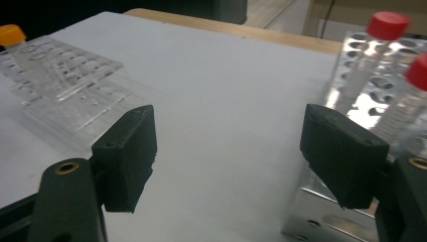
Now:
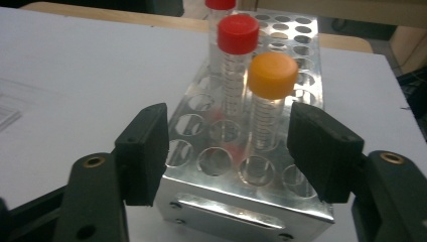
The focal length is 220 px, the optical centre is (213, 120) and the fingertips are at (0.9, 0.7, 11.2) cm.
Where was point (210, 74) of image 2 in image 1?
[342, 97]
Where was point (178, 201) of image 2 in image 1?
[325, 222]
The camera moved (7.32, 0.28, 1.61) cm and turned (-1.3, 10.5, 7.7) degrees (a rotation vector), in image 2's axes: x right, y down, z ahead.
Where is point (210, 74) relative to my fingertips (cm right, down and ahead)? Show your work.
In image 1: (342, 97)
Lens distortion: small
Without the rotation = (342, 97) rotated by (1.3, -10.5, -7.7) degrees = (289, 81)
Disparity in x = 289 - 210 = 79 px
Pixels from centre = 289 - 213 = 76 px
Depth = (focal length · move right - pixels from centre · move ahead) / disparity = (220 · 7.32 - 76 · 1.61) / 79 = (1610.4 - 122.36) / 79 = 1488.04 / 79 = 18.8 cm
Right of the camera = (x - centre x) · depth / focal length = (210 - 213) · 18.8 / 220 = -0.3 cm
Down from the camera = (y - centre y) · depth / focal length = (74 - 120) · 18.8 / 220 = -3.9 cm
From the fingertips = (right, down, depth) - fingertips = (-0.3, -3.9, 18.8) - (0.9, 0.7, 11.2) = (-1.2, -4.6, 7.6) cm
Is that point where the fingertips would close? no
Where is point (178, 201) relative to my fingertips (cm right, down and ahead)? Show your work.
In image 1: (325, 222)
Lens distortion: small
Without the rotation = (325, 222) rotated by (1.3, -10.5, -7.7) degrees = (288, 197)
Disparity in x = 288 - 178 = 110 px
Pixels from centre = 288 - 213 = 75 px
Depth = (focal length · move right - pixels from centre · move ahead) / disparity = (220 · 7.32 - 75 · 1.61) / 110 = (1610.4 - 120.75) / 110 = 1489.65 / 110 = 13.5 cm
Right of the camera = (x - centre x) · depth / focal length = (178 - 213) · 13.5 / 220 = -2.1 cm
Down from the camera = (y - centre y) · depth / focal length = (201 - 120) · 13.5 / 220 = 5.0 cm
From the fingertips = (right, down, depth) - fingertips = (-2.1, 5.0, 13.5) - (0.9, 0.7, 11.2) = (-3.0, 4.3, 2.3) cm
Is that point where the fingertips would close? no
